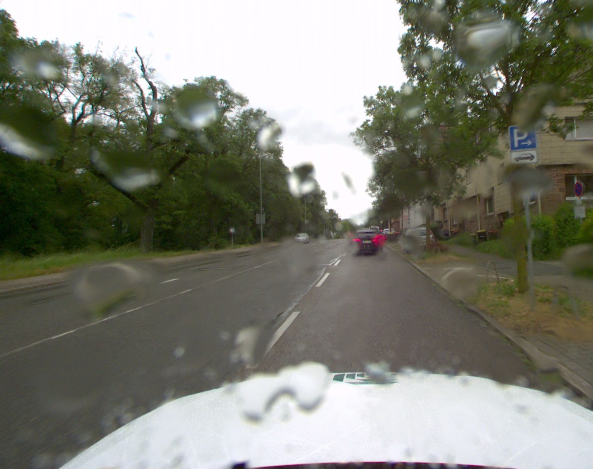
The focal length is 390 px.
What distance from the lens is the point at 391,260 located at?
17850 mm

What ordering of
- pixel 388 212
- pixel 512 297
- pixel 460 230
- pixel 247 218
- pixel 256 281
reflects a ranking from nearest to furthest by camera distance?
pixel 512 297
pixel 256 281
pixel 460 230
pixel 388 212
pixel 247 218

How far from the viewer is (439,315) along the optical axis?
6.60 metres

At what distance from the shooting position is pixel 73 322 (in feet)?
24.5

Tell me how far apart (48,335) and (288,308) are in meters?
3.70

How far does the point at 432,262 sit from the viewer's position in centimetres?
1532

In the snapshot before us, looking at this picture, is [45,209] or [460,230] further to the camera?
[45,209]

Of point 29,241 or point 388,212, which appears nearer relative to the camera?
point 29,241

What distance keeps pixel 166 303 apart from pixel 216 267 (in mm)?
8857

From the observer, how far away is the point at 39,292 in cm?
1302

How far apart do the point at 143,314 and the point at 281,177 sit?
154ft

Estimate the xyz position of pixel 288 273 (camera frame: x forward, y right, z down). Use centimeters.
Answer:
(1328, -16, 129)

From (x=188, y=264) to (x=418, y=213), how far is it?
41.2 metres

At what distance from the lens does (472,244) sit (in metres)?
22.2

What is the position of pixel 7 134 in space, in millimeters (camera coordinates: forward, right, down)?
(36408, -23316, -8171)

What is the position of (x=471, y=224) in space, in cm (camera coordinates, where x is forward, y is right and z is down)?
(2816, 1353, -78)

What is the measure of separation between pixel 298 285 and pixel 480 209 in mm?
20093

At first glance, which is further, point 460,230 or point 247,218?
point 247,218

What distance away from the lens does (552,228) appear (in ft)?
44.1

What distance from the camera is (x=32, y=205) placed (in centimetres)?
3730

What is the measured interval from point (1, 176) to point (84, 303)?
1252 inches

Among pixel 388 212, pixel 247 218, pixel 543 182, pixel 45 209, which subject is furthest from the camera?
pixel 247 218

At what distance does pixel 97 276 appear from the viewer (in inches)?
692
